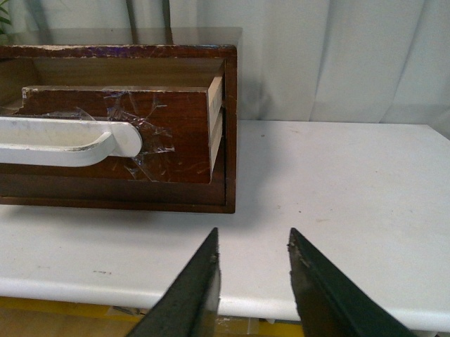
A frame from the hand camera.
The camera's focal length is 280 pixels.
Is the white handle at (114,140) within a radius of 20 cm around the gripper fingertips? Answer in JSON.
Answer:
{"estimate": true}
